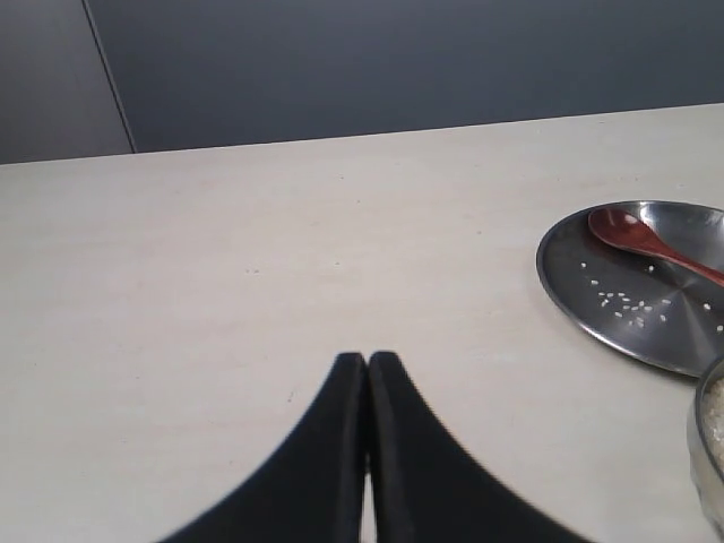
Give me the range from the camera to pixel (311, 459).
[a] 3.0 inches
[b] 4.3 inches
[a] 3.0 inches
Looking at this photo, is pixel (381, 342) or pixel (180, 35) farther from where the picture was taken?
[a] pixel (381, 342)
[b] pixel (180, 35)
[b] pixel (180, 35)
What's the depth to pixel (88, 355)?
[a] 22.1 inches
[b] 15.6 inches
[b] 15.6 inches
